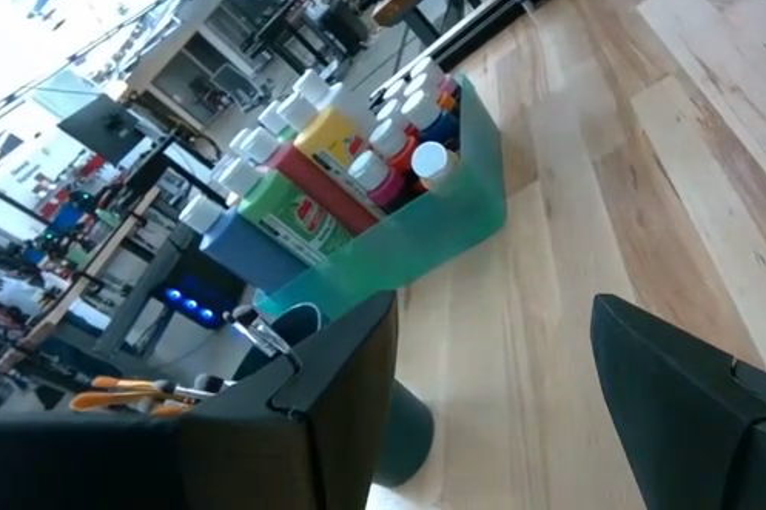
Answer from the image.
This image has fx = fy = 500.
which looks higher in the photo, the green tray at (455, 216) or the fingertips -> The green tray at (455, 216).
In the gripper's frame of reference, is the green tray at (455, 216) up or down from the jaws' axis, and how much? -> 6.1 centimetres down.
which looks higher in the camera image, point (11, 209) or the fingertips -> Point (11, 209).
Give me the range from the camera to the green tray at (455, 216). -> 38.5 centimetres.
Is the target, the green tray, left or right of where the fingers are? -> Left.
